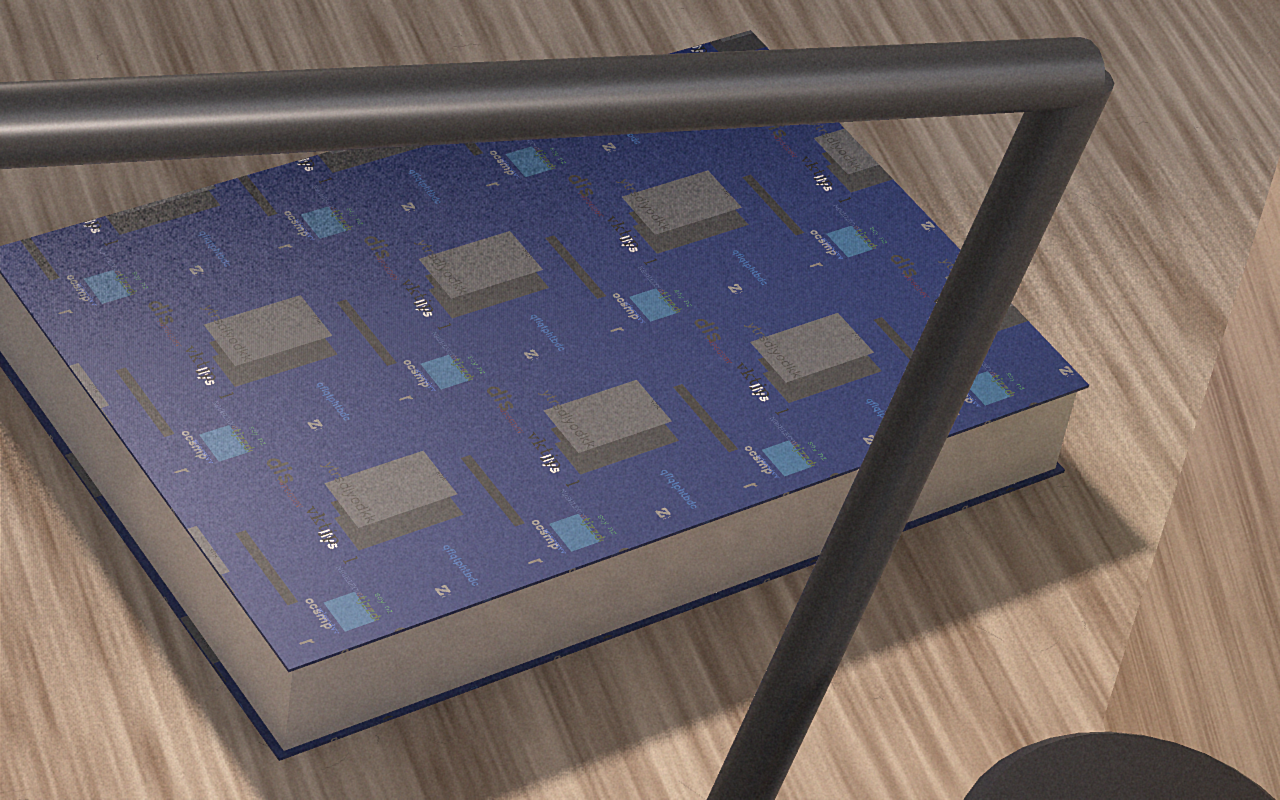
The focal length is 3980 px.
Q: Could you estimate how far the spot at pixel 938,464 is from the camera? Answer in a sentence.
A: Along the camera's viewing axis, the spot at pixel 938,464 is 38 in out.
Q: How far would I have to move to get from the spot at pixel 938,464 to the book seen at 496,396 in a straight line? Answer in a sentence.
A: The book seen at 496,396 lies at a distance from the spot at pixel 938,464 of about 4 in.
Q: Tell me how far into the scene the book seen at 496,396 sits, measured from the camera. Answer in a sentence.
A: Seen from the camera, the book seen at 496,396 lies at a depth of 37 in.
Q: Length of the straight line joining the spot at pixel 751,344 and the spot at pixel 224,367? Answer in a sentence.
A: The vector from the spot at pixel 751,344 to the spot at pixel 224,367 has a length of 5 in.
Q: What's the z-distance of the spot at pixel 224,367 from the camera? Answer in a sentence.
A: In this image, the depth of the spot at pixel 224,367 is roughly 37 in.
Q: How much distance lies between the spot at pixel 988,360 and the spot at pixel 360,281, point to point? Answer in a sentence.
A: The distance of the spot at pixel 988,360 from the spot at pixel 360,281 is about 6 in.
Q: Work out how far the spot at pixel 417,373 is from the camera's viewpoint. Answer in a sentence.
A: The picture puts the spot at pixel 417,373 at a depth of 37 in.
